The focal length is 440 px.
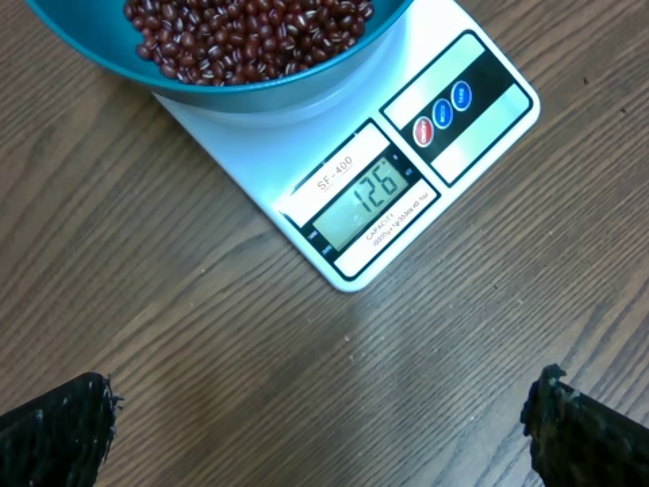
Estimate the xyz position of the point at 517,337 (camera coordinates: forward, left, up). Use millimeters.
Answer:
(239, -106, -52)

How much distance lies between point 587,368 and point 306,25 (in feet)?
0.756

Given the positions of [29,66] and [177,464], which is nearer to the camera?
[177,464]

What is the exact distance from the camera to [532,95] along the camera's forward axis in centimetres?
23.5

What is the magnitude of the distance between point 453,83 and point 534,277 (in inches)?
4.53

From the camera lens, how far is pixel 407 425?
235 mm

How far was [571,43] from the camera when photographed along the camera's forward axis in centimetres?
25.5

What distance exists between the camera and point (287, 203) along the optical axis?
225 millimetres

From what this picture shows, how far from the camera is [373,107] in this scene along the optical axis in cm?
22.7

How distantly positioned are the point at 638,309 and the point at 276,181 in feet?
0.693

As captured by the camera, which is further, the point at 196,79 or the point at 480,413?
the point at 480,413

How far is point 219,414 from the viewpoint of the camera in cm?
23.4

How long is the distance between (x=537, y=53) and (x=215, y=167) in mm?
198

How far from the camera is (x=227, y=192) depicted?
0.246 metres

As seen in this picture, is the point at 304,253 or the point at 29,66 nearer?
the point at 304,253

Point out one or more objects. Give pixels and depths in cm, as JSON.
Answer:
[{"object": "scale", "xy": [434, 149], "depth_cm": 23.1}]

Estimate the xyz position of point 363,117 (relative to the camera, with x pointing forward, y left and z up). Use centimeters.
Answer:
(22.7, -2.0, 6.5)

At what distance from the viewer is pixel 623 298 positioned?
0.241 meters
